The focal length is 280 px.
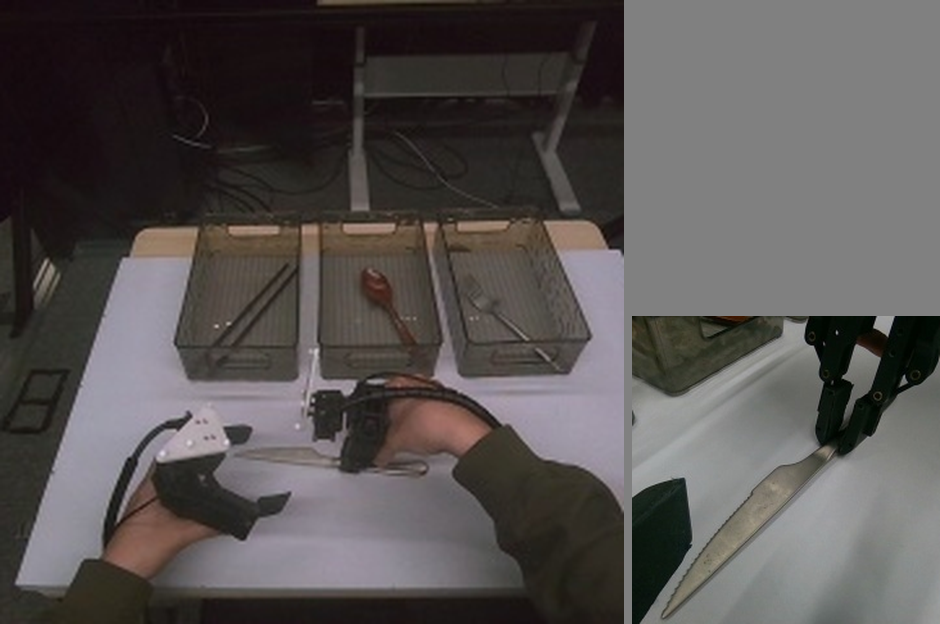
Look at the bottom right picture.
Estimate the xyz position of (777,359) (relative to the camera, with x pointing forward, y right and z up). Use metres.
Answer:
(0.265, -0.008, 0.106)

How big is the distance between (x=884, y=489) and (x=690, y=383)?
6.43 inches

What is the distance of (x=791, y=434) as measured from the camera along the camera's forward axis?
0.199 m

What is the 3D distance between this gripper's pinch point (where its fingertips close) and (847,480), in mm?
67

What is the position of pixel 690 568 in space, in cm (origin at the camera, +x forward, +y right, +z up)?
(13.4, -4.5, -4.7)

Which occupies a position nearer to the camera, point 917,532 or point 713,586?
point 713,586

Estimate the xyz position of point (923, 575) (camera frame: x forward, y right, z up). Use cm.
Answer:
(13.8, 7.1, -5.4)

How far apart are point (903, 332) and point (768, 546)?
129 mm

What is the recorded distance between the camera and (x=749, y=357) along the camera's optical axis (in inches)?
10.27

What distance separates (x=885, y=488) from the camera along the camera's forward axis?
0.569ft

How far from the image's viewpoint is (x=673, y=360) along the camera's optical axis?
0.196 metres

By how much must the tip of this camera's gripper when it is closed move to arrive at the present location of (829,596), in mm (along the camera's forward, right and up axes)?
(18, 4, -53)

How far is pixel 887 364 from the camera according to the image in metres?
0.145

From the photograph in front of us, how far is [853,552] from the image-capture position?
0.473 feet

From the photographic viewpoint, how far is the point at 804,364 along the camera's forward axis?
262mm

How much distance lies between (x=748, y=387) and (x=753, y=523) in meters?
0.127

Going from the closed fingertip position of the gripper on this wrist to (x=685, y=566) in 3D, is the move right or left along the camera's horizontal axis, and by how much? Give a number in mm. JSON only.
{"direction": "left", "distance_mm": 64}

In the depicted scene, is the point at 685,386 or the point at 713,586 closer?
the point at 713,586

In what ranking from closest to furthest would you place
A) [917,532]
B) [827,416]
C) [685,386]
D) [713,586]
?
[713,586] → [917,532] → [827,416] → [685,386]

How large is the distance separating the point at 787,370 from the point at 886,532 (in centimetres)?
17.0

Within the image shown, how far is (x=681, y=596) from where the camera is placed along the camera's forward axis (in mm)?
126

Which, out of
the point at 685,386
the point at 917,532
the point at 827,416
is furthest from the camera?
the point at 685,386

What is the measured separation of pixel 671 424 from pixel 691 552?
0.098 meters

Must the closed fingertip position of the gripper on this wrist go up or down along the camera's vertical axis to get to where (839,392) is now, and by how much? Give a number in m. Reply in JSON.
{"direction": "up", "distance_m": 0.053}

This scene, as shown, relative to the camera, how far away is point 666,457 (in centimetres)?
17.7

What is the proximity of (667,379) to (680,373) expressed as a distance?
0.010m

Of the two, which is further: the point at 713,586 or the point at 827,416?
the point at 827,416
